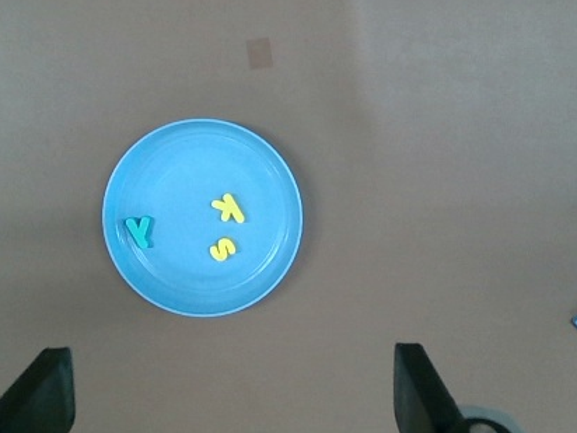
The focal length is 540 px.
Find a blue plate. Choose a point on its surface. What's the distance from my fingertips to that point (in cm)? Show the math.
Where the fingertips would meet: at (236, 355), depth: about 16.4 cm
Blue plate: at (186, 164), depth: about 55.2 cm
Ahead = object depth - fingertip depth = 55.2 - 16.4 = 38.8 cm
Right of the fingertips: about -7.5 cm
Down from the fingertips: about -4.8 cm
Distance = sqrt(ahead^2 + right^2 + down^2) = sqrt(38.8^2 + (-7.5)^2 + (-4.8)^2) = 39.8 cm
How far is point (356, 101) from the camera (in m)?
0.56
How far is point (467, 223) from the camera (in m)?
0.56
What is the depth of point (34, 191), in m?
0.56
